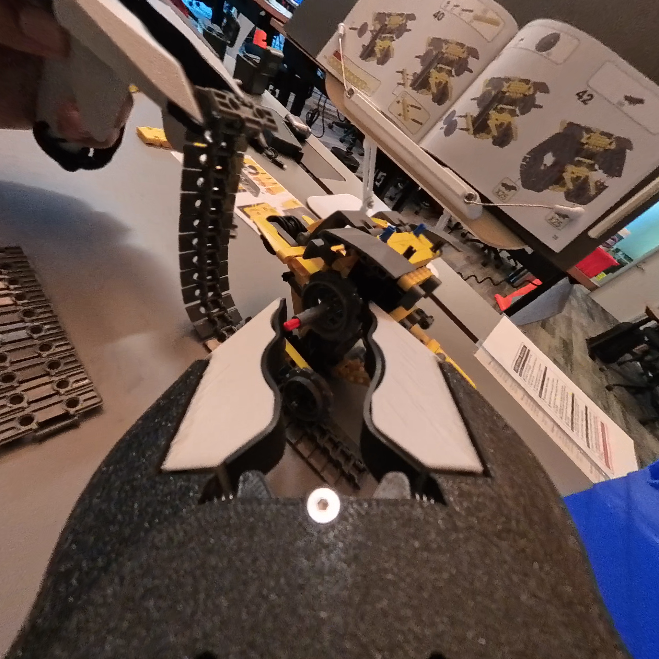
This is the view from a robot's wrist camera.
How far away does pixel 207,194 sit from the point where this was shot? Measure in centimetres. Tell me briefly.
Pixel 207,194 sits 15 centimeters from the camera.

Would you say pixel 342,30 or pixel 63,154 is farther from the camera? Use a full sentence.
When pixel 342,30 and pixel 63,154 are compared by camera distance, the farther is pixel 342,30.

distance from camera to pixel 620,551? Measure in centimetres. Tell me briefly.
The distance from the camera to pixel 620,551 is 17 centimeters.

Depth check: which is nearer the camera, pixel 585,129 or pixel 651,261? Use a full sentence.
Comparing how far pixel 585,129 and pixel 651,261 are from the camera, the nearer is pixel 585,129.

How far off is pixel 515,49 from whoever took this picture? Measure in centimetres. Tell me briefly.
The depth at pixel 515,49 is 25 centimeters.

